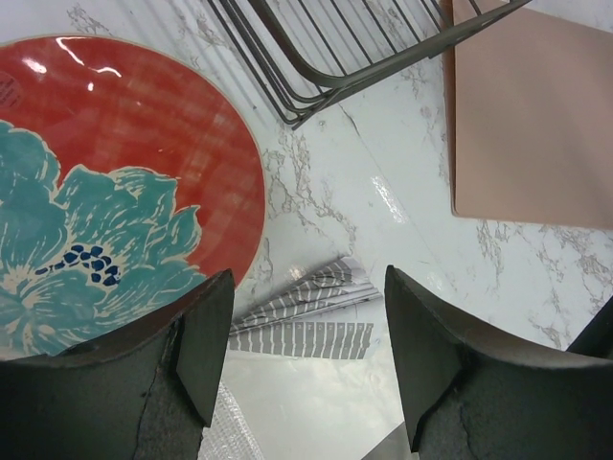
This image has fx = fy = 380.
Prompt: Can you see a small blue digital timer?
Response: No.

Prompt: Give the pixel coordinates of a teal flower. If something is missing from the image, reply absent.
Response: column 115, row 172

